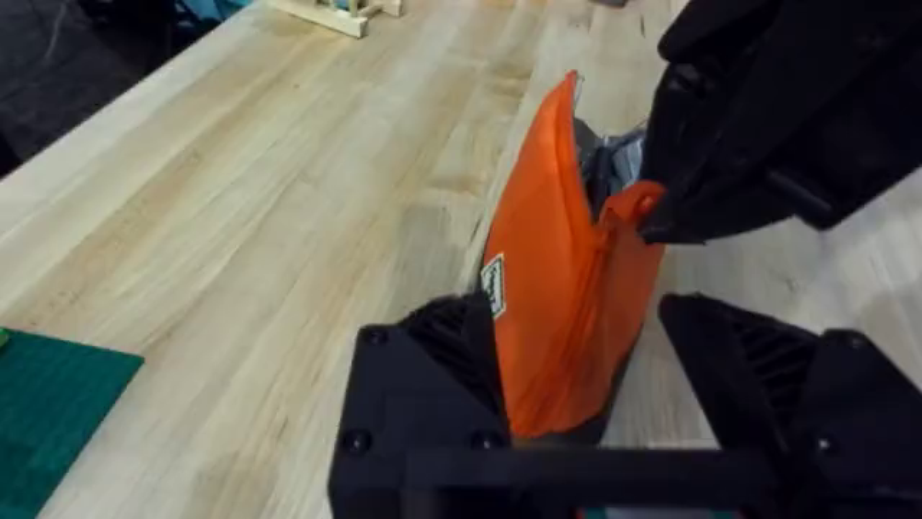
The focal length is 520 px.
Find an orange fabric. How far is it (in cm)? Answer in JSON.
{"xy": [581, 265], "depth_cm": 20.9}
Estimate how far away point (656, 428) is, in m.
0.270
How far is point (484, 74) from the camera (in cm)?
50.2
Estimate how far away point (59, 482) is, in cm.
22.9
